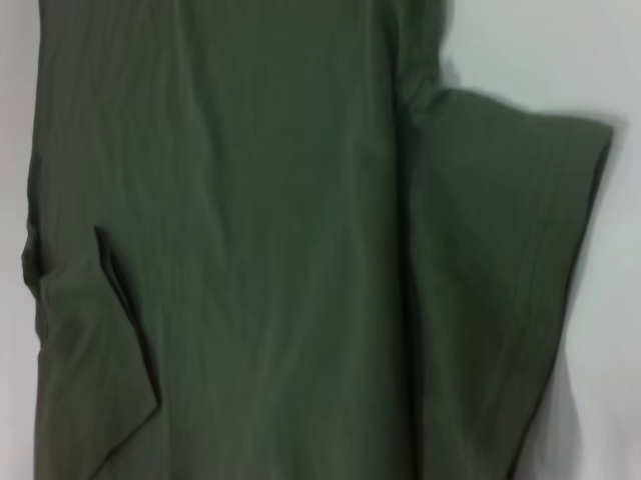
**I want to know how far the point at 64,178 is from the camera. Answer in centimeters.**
58.1 cm

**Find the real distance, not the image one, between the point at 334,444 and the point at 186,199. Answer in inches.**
8.2 in

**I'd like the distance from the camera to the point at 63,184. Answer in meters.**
0.580 m

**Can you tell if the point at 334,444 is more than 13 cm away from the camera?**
yes

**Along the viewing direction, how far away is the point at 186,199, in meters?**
0.418 m

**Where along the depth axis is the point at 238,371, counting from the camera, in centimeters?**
34.7 cm

